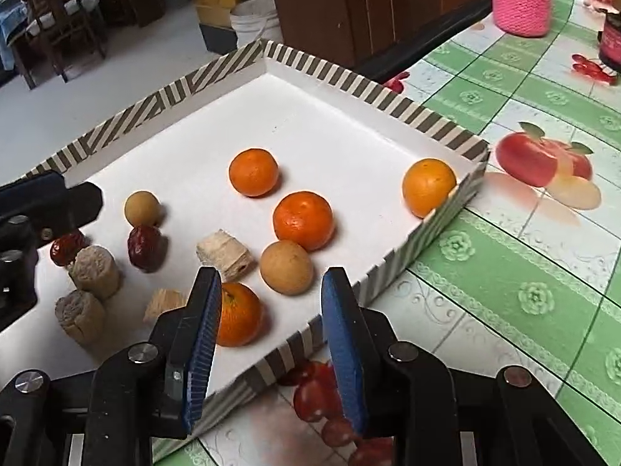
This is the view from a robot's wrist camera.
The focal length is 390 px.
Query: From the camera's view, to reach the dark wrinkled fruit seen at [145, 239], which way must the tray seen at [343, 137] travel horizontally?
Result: left
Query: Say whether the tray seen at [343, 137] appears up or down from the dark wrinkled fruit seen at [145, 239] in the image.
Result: up
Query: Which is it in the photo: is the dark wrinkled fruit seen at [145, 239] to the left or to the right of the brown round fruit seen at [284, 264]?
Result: left
